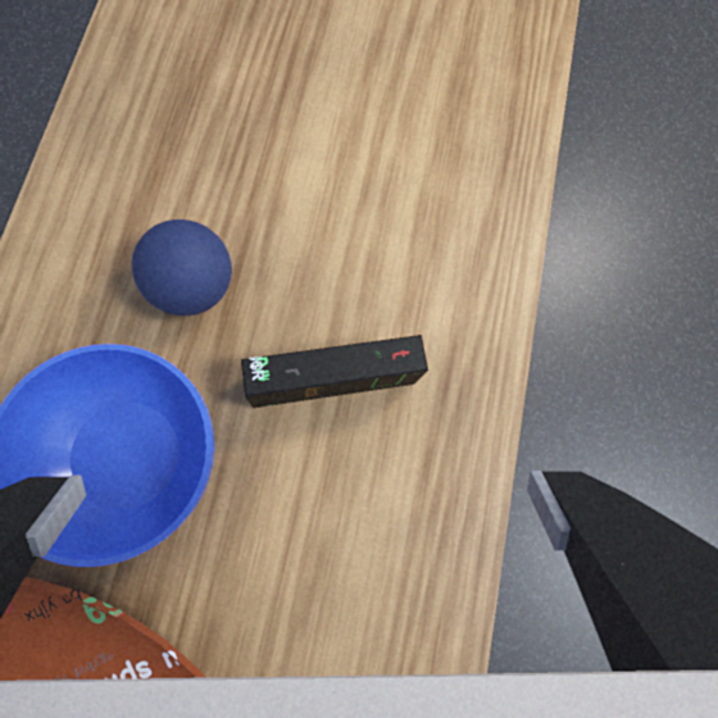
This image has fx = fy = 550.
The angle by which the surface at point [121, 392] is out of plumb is 55 degrees.
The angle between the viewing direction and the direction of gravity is 14 degrees.
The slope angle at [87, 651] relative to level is 20 degrees.
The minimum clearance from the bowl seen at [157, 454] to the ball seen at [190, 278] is 2.1 cm.
